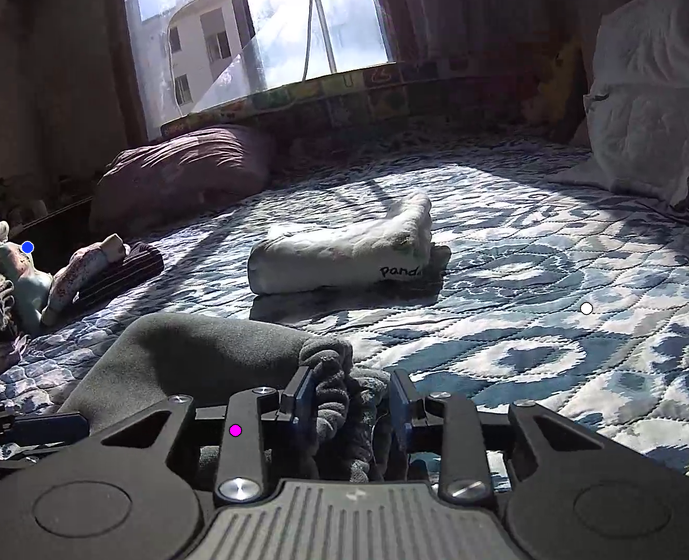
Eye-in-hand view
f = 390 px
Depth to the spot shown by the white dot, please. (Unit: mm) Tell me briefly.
About 277 millimetres from the camera.
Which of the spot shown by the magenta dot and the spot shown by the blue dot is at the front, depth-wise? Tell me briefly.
The spot shown by the magenta dot, it seems.
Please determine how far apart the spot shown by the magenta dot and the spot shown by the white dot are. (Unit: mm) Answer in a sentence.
That's roughly 302 millimetres.
